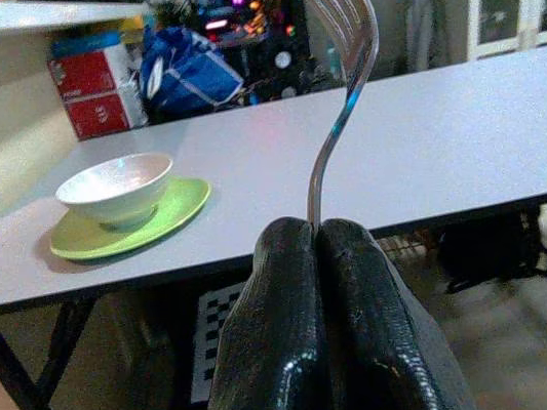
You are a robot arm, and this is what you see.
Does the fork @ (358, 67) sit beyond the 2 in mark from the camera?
Yes
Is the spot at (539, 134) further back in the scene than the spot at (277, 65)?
No
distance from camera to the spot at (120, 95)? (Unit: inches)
41
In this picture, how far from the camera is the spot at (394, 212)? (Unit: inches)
17
